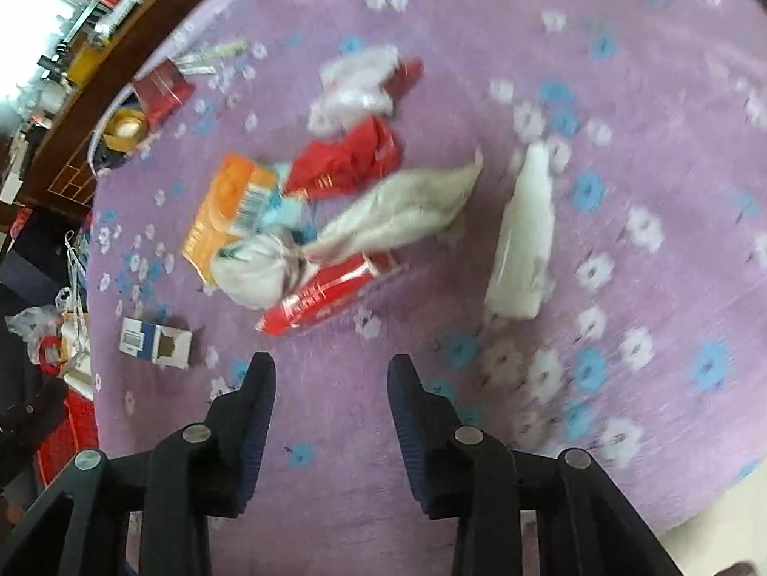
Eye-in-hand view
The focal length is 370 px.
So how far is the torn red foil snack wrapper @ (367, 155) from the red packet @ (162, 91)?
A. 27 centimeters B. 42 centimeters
B.

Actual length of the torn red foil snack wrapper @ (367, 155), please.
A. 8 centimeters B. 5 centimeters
A.

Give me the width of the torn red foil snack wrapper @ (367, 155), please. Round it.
4 centimeters

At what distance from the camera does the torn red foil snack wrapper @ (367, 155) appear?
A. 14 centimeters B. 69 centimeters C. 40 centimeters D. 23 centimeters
D.

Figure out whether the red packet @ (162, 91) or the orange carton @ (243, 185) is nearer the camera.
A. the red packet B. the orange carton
B.

